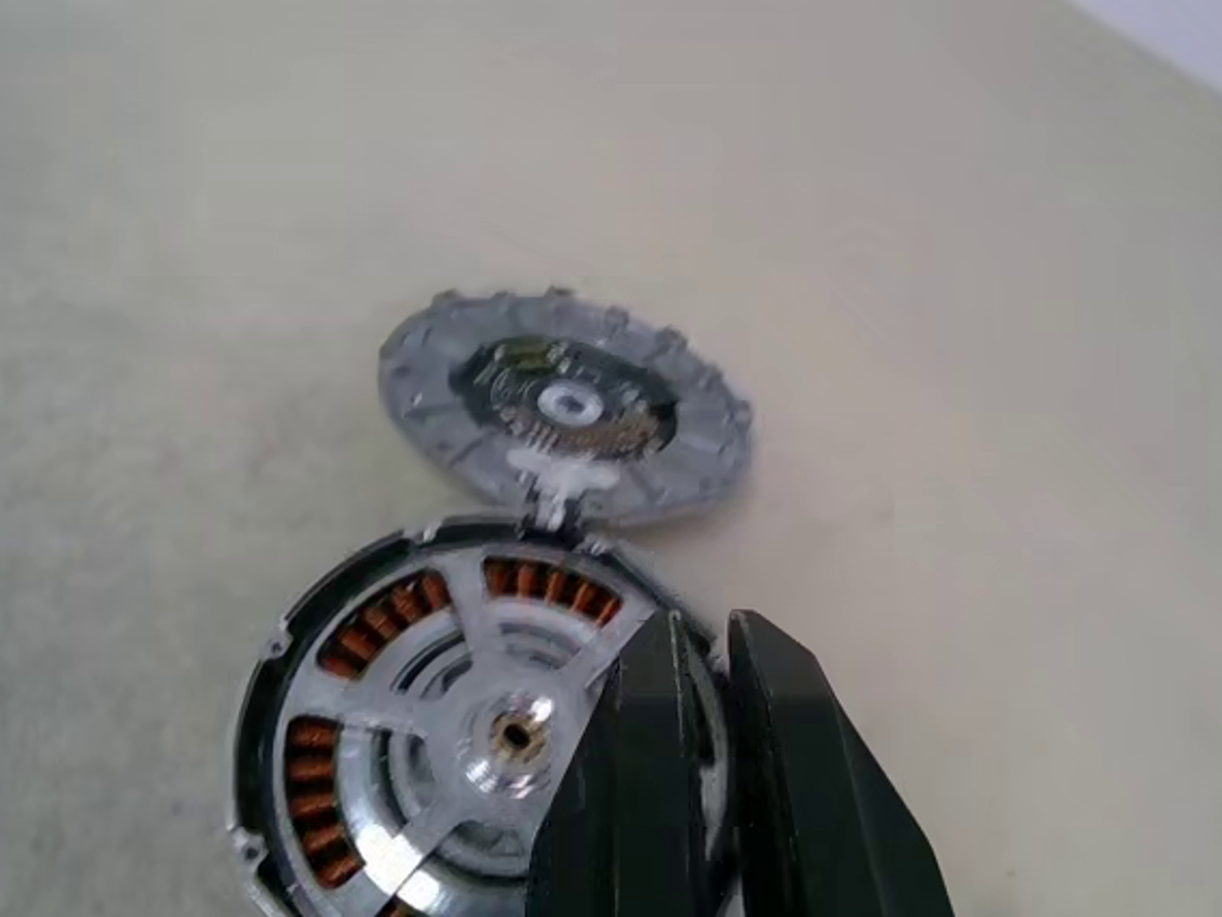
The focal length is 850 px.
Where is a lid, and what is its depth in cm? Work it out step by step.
Position in the image: (556, 399)
Endpoints: (391, 338), (738, 477)
Apparent size = sqrt((738 - 391)^2 + (477 - 338)^2) = 374 px
Real size: about 7.8 cm
Distance from the camera = focal length * real size / apparent size = 850 * 7.8 / 374 = 17.7 cm
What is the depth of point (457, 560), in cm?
13.5
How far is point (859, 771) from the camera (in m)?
0.07
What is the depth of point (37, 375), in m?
0.18
